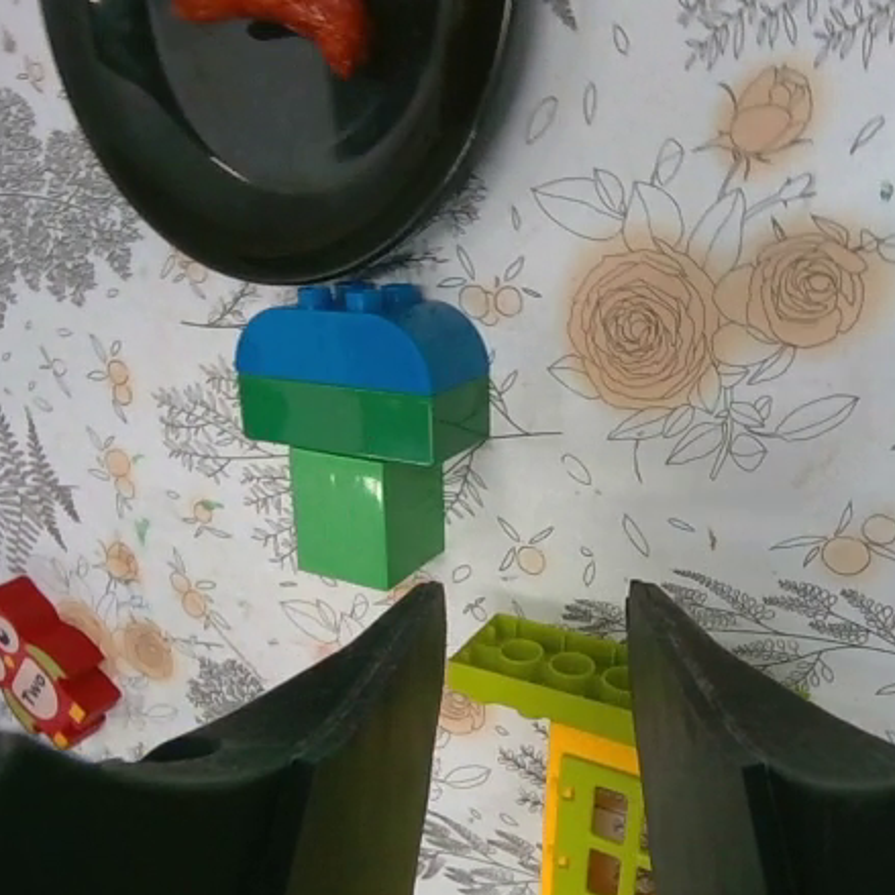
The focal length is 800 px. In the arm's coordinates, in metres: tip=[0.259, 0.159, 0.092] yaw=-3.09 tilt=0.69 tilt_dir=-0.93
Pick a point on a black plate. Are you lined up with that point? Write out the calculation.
Black plate: at (282, 172)
Where the gripper would land if lowered straight down: (660, 487)
Offset right in the image ≈ -0.111 m
Offset up in the image ≈ 0.083 m
Image right, in the arm's axes = (cos(yaw), sin(yaw)) = (cos(-3.09), sin(-3.09)) = (-0.999, -0.052)
Image up, in the arm's axes = (-sin(yaw), cos(yaw)) = (0.052, -0.999)
Move = offset right · image right + offset up · image up = -0.111 · (-0.999, -0.052) + 0.083 · (0.052, -0.999) = (0.115, -0.077) m
New position = tip + move = (0.259, 0.159) + (0.115, -0.077) = (0.374, 0.082) m
Length of the move = √(0.115² + (-0.077)²) = 0.138 m
Lined up (within 0.02 m)? 0.138 ≥ 0.02, so no
